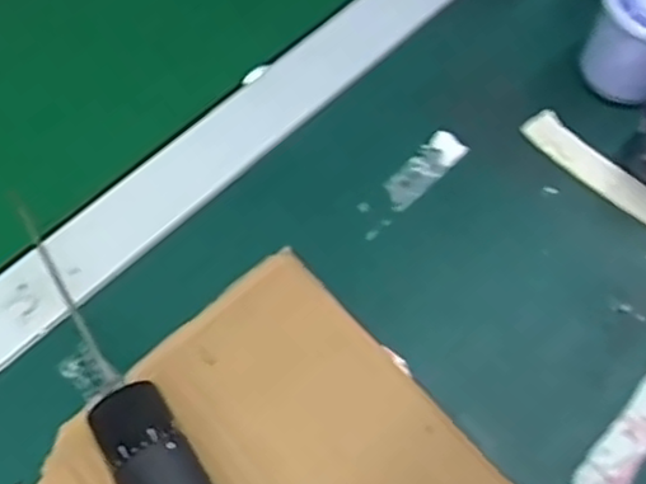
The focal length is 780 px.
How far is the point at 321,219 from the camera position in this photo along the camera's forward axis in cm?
41.4

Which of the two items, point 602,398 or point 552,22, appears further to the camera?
point 552,22

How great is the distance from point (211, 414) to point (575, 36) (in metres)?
0.30

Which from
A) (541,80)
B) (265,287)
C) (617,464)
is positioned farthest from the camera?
(541,80)

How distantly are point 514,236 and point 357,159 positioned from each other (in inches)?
3.72

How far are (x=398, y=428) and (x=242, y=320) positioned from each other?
0.09 m

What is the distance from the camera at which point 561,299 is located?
0.40 meters

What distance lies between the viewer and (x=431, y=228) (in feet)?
1.36

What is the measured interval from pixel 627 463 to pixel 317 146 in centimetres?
22.1

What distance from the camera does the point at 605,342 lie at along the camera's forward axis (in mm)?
387

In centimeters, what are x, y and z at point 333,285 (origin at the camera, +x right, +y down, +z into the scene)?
(0.6, 2.2, 39.9)

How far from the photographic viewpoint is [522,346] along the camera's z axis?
0.39 metres

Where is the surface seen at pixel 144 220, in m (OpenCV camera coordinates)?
(-0.091, -0.011, 0.406)

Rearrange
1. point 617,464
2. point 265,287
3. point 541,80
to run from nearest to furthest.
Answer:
point 617,464, point 265,287, point 541,80

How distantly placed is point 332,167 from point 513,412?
0.519ft

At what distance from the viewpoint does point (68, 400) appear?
389 millimetres

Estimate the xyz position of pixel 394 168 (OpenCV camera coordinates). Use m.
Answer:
(0.040, -0.041, 0.433)

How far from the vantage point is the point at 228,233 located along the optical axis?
0.41m

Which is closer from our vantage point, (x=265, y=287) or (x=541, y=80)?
(x=265, y=287)

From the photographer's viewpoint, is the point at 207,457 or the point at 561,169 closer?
the point at 207,457

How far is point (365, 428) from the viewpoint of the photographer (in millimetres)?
360

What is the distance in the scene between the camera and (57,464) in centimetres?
36.5
